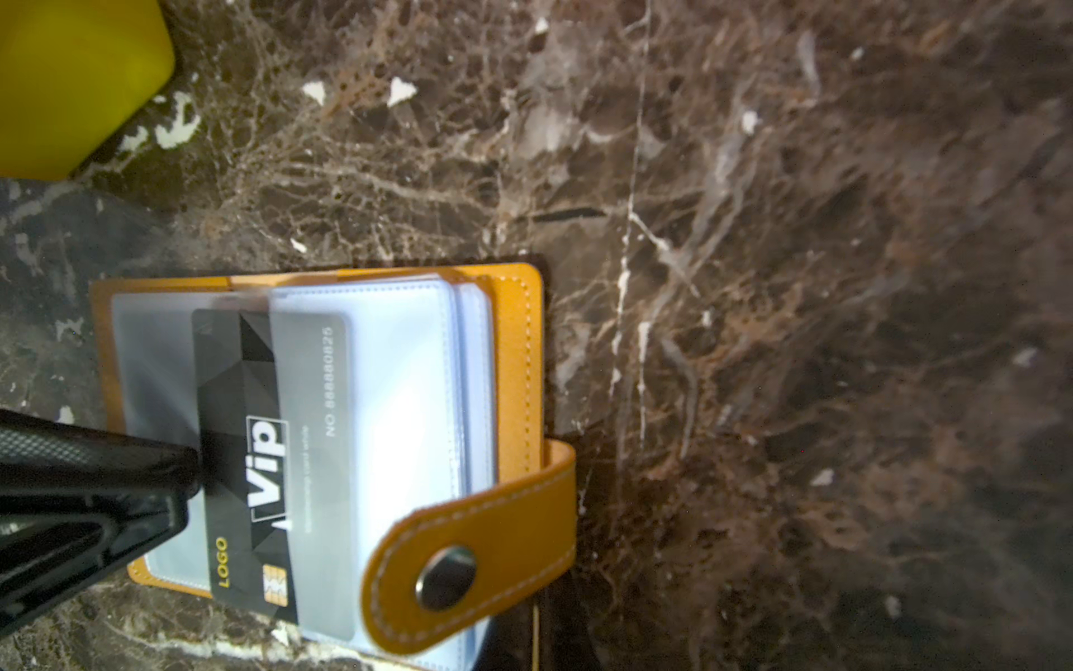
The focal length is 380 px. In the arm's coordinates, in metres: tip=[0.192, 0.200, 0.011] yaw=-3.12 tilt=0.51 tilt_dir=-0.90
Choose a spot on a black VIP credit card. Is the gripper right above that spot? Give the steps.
Black VIP credit card: pixel (250, 443)
Going straight down, the gripper lands at: (534, 553)
Error right in the picture ≈ -0.082 m
Error up in the picture ≈ 0.024 m
Picture right, in the arm's axes = (cos(yaw), sin(yaw)) = (cos(-3.12), sin(-3.12)) = (-1.000, -0.022)
Picture up, in the arm's axes = (-sin(yaw), cos(yaw)) = (0.022, -1.000)
Move = error right × picture right + error up × picture up = -0.082 × (-1.000, -0.022) + 0.024 × (0.022, -1.000) = (0.083, -0.022) m
Target = tip + move = (0.192, 0.200) + (0.083, -0.022) = (0.275, 0.178) m
Distance to move = √(0.083² + (-0.022)²) = 0.086 m
Lined up (within 0.02 m)? 0.086 ≥ 0.02, so no
